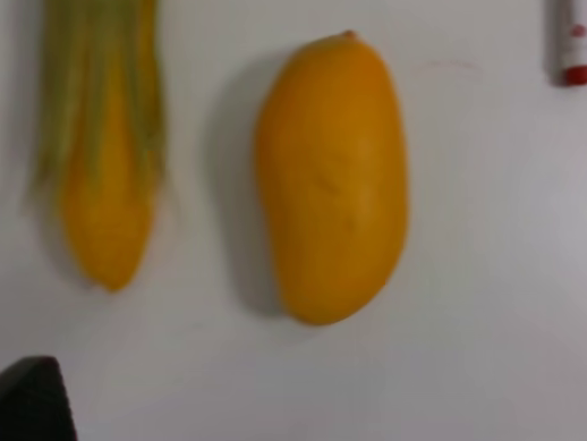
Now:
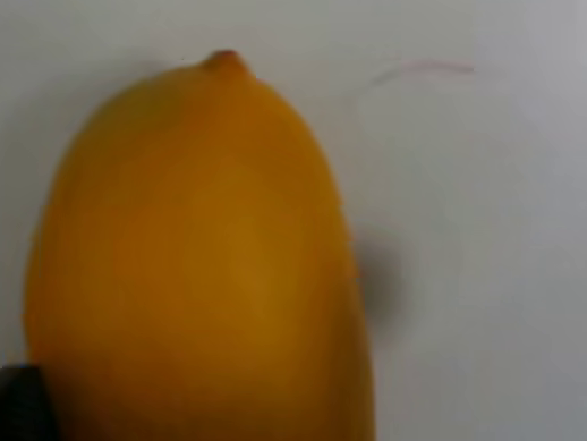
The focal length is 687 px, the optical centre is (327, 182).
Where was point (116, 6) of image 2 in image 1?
[316, 33]
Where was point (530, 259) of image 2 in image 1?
[494, 171]
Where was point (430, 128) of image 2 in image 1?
[449, 102]
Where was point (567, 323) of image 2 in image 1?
[511, 206]
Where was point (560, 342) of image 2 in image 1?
[508, 216]
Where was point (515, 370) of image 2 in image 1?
[485, 227]
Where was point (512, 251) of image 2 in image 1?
[486, 166]
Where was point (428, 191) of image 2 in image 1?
[447, 131]
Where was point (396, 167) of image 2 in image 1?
[433, 118]
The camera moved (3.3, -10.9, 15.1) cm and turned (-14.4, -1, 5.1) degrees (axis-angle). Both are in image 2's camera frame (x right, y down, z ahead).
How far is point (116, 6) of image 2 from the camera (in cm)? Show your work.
Same point in image 1: (316, 33)
Lens distortion: small
With the camera's turn undone = (316, 33) rotated by (14.4, 1, -5.1) degrees = (305, -161)
Disparity in x = 305 - 116 = 189 px
Pixels from centre = 305 - 327 = -22 px
Depth = (focal length * move right - pixels from centre * move ahead) / disparity = (687 * 3.3 - (-22) * 15.1) / 189 = (2267.1 - (-332.2)) / 189 = 2599.3 / 189 = 13.8 cm
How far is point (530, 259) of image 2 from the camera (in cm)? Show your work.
Same point in image 1: (494, 171)
Lens distortion: small
With the camera's turn undone = (494, 171) rotated by (14.4, 1, -5.1) degrees = (504, -23)
Disparity in y = -23 - 259 = -282 px
Pixels from centre = -23 - 182 = -205 px
Depth = (focal length * move down - pixels from centre * move ahead) / disparity = (687 * (-10.9) - (-205) * 15.1) / (-282) = (-7488.3 - (-3095.5)) / (-282) = -4392.8 / (-282) = 15.6 cm
